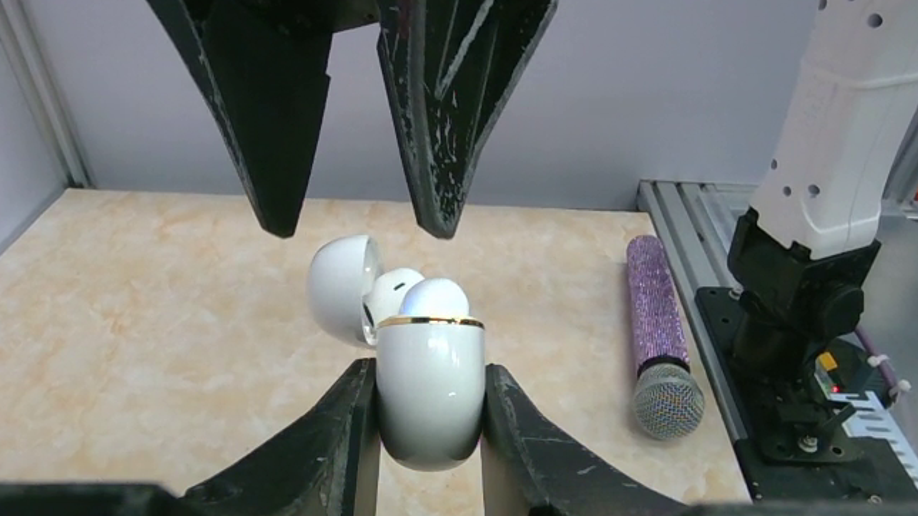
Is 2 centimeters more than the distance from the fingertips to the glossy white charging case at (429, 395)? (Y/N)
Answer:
N
